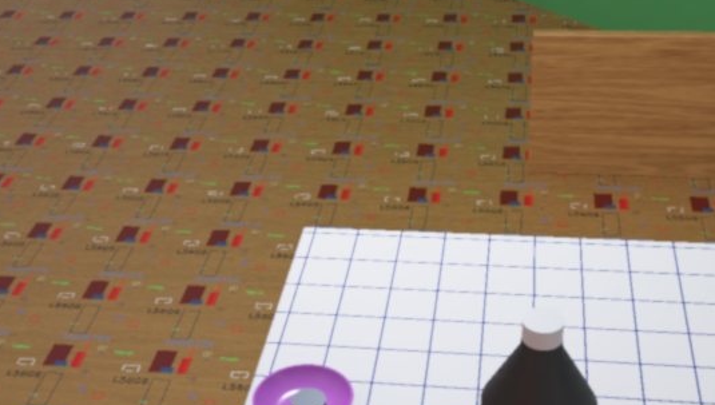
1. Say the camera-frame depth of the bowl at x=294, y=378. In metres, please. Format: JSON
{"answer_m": 1.19}
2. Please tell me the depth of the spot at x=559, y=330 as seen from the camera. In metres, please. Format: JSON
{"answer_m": 0.78}
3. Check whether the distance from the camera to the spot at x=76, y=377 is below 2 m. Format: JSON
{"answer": false}
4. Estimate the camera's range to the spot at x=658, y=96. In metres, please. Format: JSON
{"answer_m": 2.85}
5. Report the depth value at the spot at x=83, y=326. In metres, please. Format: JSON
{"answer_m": 2.54}
